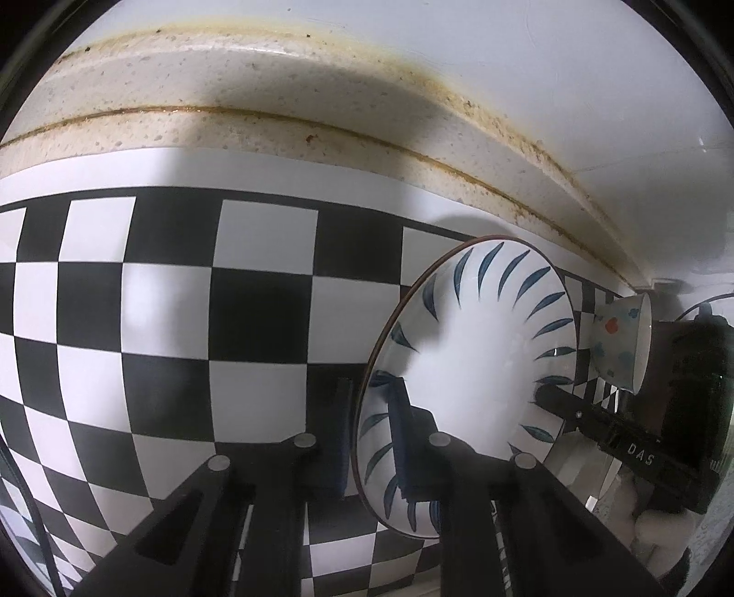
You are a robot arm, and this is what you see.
> How far from the camera would you say the white plate near 482,358 is?
Roughly 6.5 inches
> distance camera the speckled cream counter ledge near 275,78
Roughly 3.3 inches
> I'd like to know the distance between the speckled cream counter ledge near 275,78 and the white plate near 482,358.
Roughly 7.3 inches
> If I drew a straight line from the spot at 567,258 to the black-and-white checkered mat near 184,322, how long would it be?
Roughly 11.3 inches
> Find the real distance, not the image one, between the spot at 139,239 and the spot at 308,376.
Roughly 3.8 inches
> What is the Euclidean distance between the spot at 447,309 and the spot at 281,319?
Roughly 3.3 inches
> Which of the spot at 456,254 or the black-and-white checkered mat near 184,322 is the shorter distance from the camera?
The black-and-white checkered mat near 184,322
